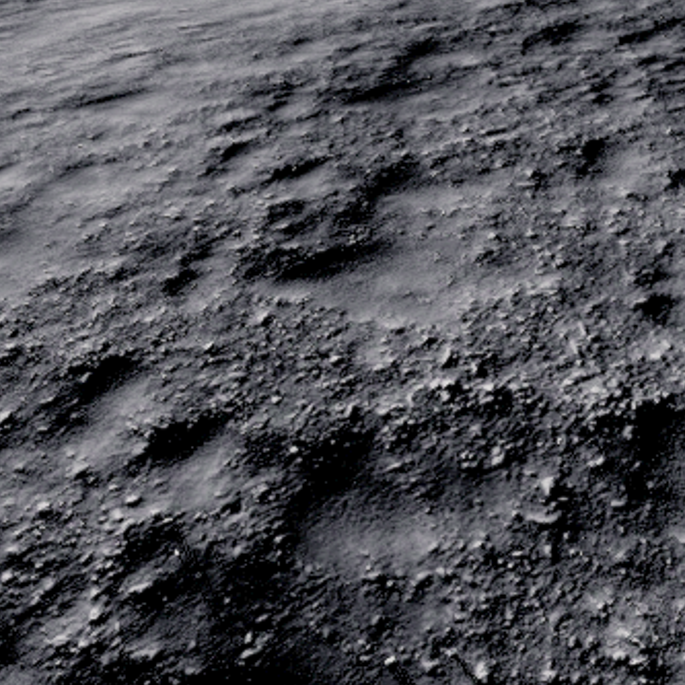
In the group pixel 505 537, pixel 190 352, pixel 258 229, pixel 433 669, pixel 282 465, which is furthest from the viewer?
pixel 258 229

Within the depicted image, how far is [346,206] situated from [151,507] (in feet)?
13.3

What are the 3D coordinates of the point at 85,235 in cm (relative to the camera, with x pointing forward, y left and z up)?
(701, 285, 117)

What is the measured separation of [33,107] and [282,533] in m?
8.82

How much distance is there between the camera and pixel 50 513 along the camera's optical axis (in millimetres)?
4341

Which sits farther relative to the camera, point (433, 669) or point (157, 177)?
point (157, 177)

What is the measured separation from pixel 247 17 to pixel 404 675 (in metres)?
12.4

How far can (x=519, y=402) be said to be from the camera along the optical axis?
4.98 m

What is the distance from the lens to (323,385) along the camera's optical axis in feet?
16.9

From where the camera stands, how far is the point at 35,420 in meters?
4.97

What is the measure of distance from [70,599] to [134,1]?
14722 mm

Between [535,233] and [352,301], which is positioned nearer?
[352,301]

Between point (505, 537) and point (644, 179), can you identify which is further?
point (644, 179)

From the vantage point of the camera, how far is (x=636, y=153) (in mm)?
7763

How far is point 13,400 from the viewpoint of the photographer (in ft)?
16.9

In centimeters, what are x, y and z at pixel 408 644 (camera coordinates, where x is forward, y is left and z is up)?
(375, -36, -173)

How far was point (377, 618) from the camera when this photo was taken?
3.85 meters

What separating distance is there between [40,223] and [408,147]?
174 inches

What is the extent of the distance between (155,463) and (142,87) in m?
7.75

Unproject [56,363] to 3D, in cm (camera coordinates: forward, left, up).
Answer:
(544, 250, -18)

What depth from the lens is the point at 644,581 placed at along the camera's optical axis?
4.03 metres

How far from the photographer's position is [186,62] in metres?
11.1

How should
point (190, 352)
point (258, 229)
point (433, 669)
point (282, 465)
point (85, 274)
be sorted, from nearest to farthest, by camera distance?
point (433, 669)
point (282, 465)
point (190, 352)
point (85, 274)
point (258, 229)
